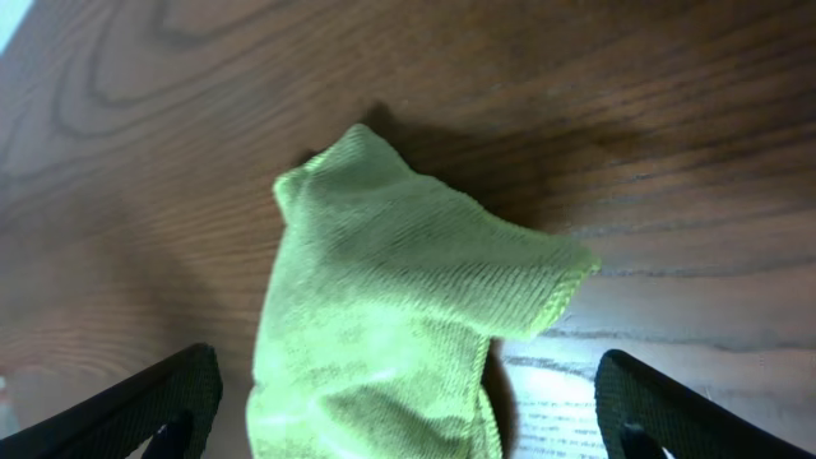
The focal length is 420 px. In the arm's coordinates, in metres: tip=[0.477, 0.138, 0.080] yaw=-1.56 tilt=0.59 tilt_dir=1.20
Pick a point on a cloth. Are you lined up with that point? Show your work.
Cloth: at (412, 278)
Going straight down, the gripper lands at: (462, 326)
Offset right in the image: about -0.019 m
Offset up in the image: about 0.011 m
Image right, in the arm's axes = (cos(yaw), sin(yaw)) = (cos(-1.56), sin(-1.56)) = (0.011, -1.000)
Image up, in the arm's axes = (-sin(yaw), cos(yaw)) = (1.000, 0.011)
Move = offset right * image right + offset up * image up = -0.019 * (0.011, -1.000) + 0.011 * (1.000, 0.011) = (0.011, 0.019) m
New position = tip + move = (0.477, 0.138) + (0.011, 0.019) = (0.488, 0.157) m
Length of the move = sqrt(0.011^2 + 0.019^2) = 0.022 m
Lined up (within 0.02 m)? 0.022 >= 0.02, so no
